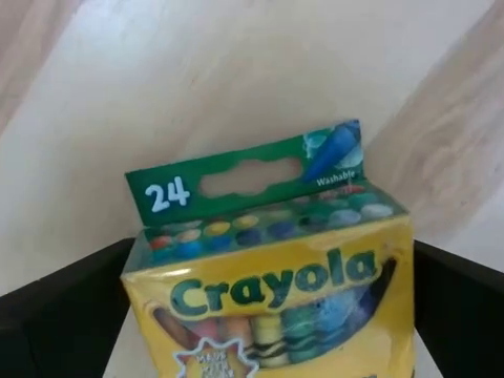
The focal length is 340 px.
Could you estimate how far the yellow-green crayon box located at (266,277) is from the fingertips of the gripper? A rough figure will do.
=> Approximately 1 in.
